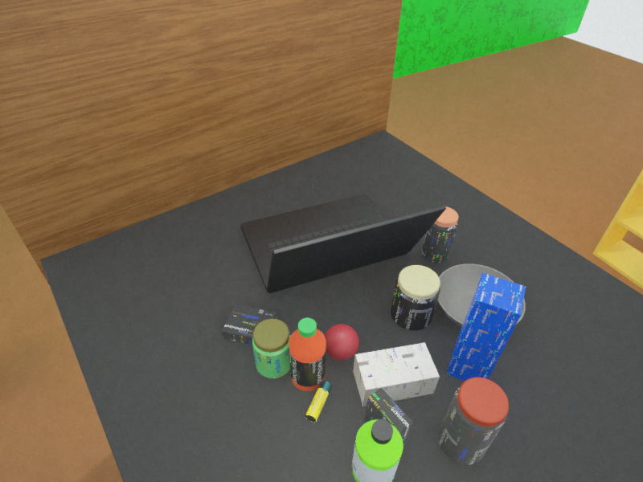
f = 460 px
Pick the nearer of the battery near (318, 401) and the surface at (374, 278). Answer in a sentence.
Measured from the camera, the closer of the battery near (318, 401) and the surface at (374, 278) is the battery near (318, 401).
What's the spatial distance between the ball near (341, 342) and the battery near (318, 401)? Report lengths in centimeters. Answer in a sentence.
From the ball near (341, 342) to the battery near (318, 401) it is 11.0 centimeters.
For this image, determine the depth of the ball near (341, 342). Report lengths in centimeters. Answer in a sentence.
Seen from the camera, the ball near (341, 342) lies at a depth of 83.4 centimeters.
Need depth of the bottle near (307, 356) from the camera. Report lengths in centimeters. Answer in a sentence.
From the viewpoint of this photo, the bottle near (307, 356) is 75.4 centimeters away.
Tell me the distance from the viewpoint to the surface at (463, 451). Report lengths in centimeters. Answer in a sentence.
The camera depth at the surface at (463, 451) is 70.7 centimeters.
